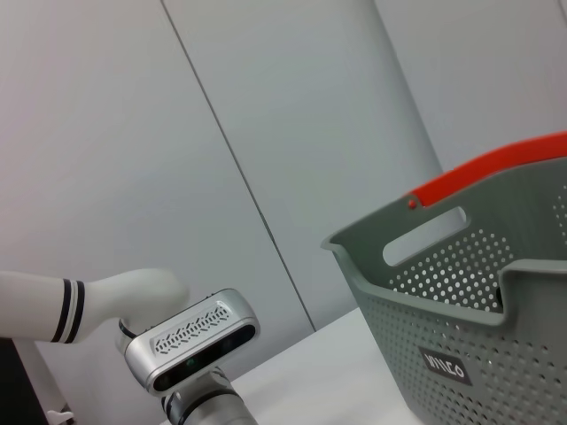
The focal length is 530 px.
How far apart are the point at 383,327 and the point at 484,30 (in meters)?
0.433

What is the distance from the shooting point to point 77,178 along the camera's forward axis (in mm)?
799

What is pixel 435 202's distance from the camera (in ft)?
1.923

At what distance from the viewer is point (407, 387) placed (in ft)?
1.601

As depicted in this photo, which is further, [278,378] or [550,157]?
[278,378]

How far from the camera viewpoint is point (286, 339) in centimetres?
89.7

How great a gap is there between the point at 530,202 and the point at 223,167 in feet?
1.510

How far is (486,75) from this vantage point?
0.721 meters

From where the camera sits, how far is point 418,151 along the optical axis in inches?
37.22

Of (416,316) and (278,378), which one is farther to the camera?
(278,378)

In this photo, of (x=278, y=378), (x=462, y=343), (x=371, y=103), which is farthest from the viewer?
(x=371, y=103)

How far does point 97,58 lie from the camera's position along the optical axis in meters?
0.799

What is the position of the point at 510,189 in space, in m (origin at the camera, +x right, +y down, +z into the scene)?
(0.242, -0.027, 0.591)

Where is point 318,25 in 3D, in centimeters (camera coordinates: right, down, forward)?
(4.8, -31.2, 88.7)

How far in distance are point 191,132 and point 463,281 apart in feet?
1.540

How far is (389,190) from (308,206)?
0.490 feet

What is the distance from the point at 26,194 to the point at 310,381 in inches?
19.01

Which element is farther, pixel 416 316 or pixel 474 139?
pixel 474 139

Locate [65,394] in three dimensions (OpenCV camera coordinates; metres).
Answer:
(-0.330, 0.265, 0.799)

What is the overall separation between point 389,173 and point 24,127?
57.8 centimetres

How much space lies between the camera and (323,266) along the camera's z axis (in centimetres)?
91.1

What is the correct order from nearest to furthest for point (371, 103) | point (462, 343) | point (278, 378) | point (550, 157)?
point (462, 343), point (550, 157), point (278, 378), point (371, 103)

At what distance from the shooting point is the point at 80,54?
79.2 centimetres
